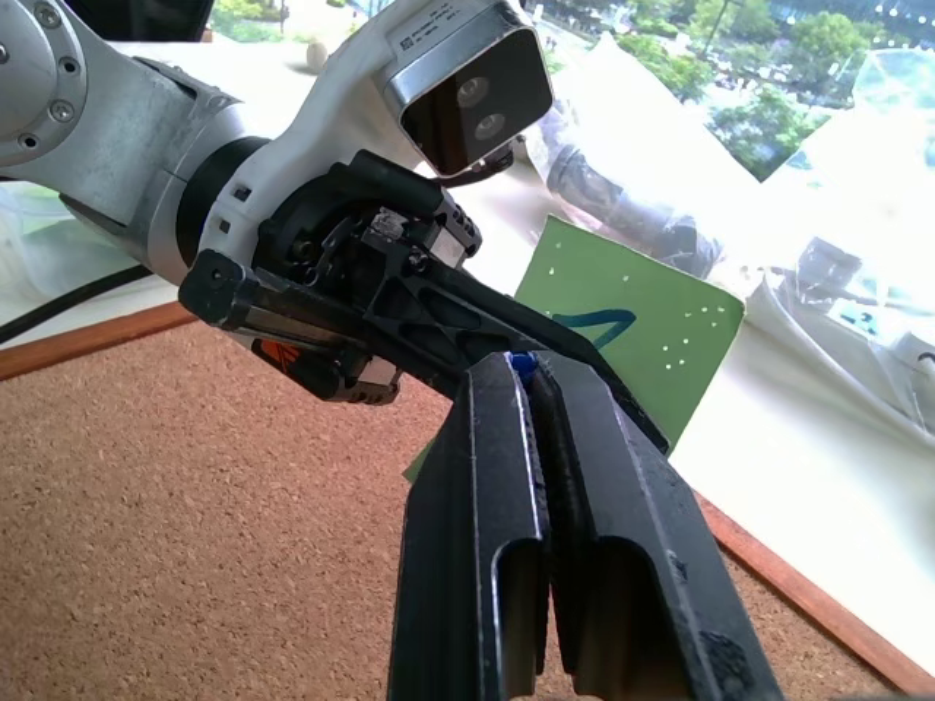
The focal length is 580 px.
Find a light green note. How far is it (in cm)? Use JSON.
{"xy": [630, 329], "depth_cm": 14.0}
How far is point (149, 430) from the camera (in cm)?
24.7
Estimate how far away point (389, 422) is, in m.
0.280
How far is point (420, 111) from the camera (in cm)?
13.9
